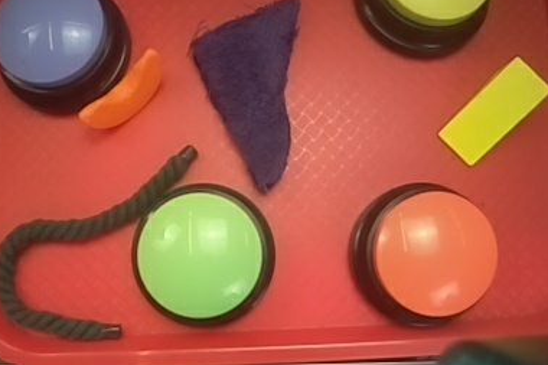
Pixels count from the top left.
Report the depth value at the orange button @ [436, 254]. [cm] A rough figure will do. about 26 centimeters
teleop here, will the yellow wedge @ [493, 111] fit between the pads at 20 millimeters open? no
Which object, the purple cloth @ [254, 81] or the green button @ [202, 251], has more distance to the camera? the purple cloth
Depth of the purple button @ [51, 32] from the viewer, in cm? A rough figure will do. about 27 centimeters
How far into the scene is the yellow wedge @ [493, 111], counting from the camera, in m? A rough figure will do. about 0.30 meters
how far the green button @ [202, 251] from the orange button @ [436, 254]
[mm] about 130 millimeters
